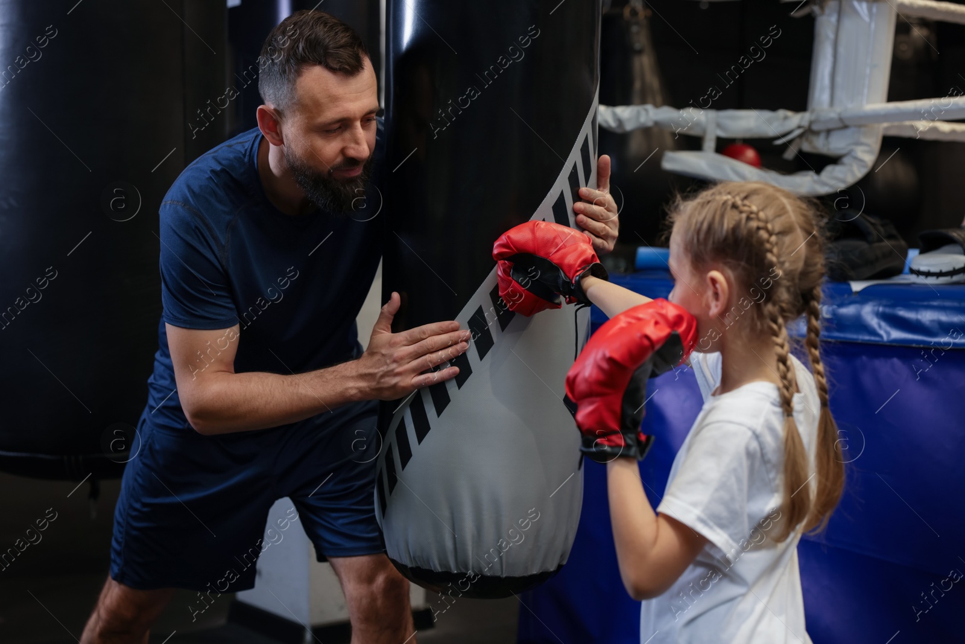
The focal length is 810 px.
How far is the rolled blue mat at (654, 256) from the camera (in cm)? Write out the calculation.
Edge pixels: (635, 258), (668, 258)
Physical span ≈ 10.3 cm
Span in pixels = 668 - 635 = 33 px
Distance = focal length * physical span / span in pixels = 810 * 10.3 / 33 = 252.8 cm
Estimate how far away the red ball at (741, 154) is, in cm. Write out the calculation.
Edge pixels: (722, 150), (761, 164)
Physical span ≈ 13.1 cm
Span in pixels = sqrt((761 - 722)^2 + (164 - 150)^2) = 41 px
Distance = focal length * physical span / span in pixels = 810 * 13.1 / 41 = 258.8 cm
